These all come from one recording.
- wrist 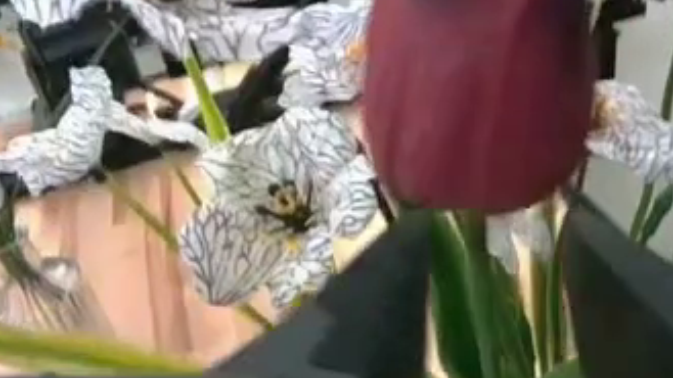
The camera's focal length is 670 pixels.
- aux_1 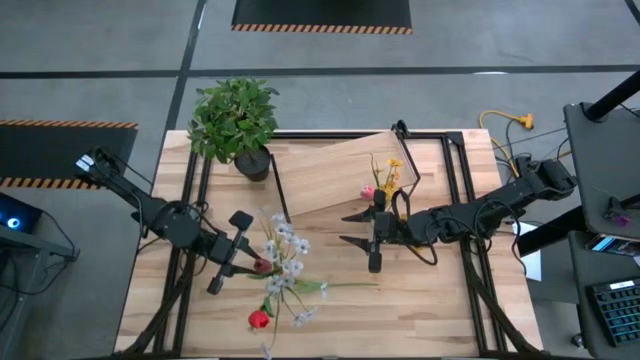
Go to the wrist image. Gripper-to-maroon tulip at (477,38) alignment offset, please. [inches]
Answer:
left: 0.2 inches, up: 1.4 inches
